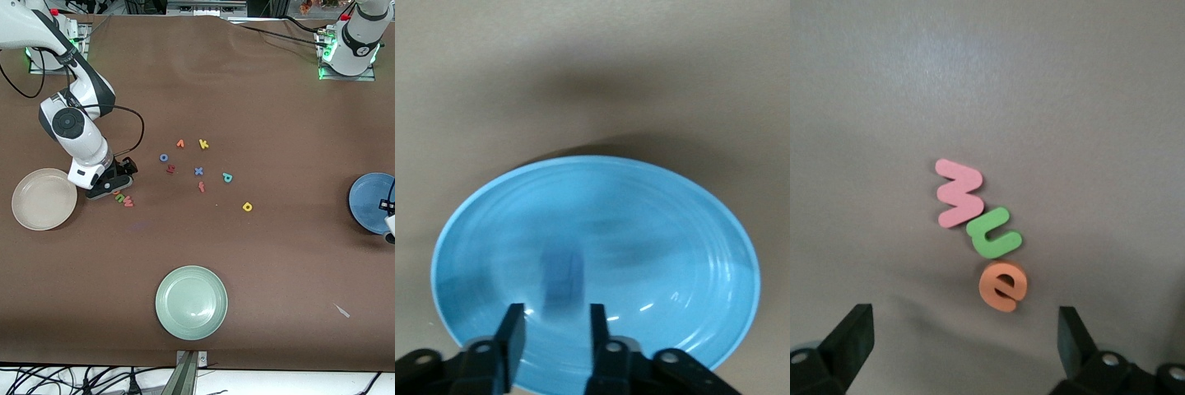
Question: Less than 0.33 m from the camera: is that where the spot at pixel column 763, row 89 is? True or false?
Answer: true

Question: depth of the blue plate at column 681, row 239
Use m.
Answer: 0.19 m

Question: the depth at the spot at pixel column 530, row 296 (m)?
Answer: 0.21 m

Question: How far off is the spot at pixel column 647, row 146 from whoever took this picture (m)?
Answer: 0.18 m

